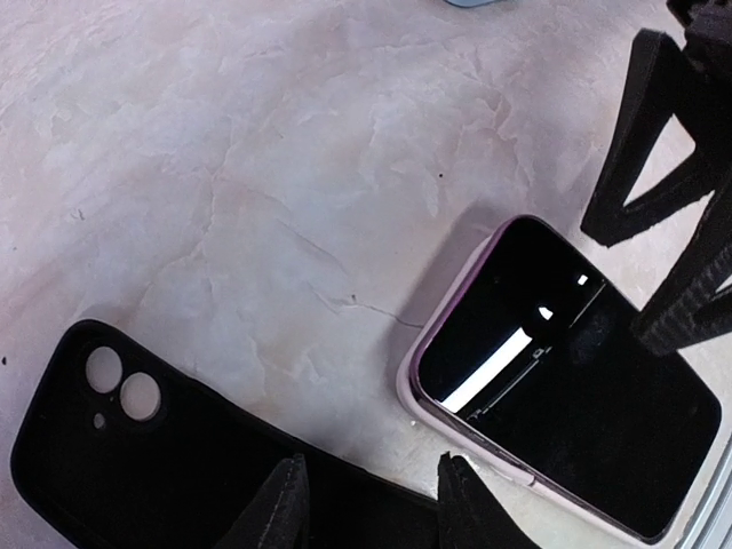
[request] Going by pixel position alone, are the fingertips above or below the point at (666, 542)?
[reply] In the photo, the fingertips are above the point at (666, 542).
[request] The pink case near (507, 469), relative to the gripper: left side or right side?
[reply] Looks like right.
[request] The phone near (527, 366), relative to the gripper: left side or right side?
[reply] Looks like right.
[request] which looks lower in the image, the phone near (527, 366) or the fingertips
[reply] The fingertips are lower in the image.
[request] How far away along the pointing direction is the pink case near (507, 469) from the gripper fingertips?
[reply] Roughly 14 mm ahead of the tips.
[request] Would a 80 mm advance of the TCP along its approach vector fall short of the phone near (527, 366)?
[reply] no
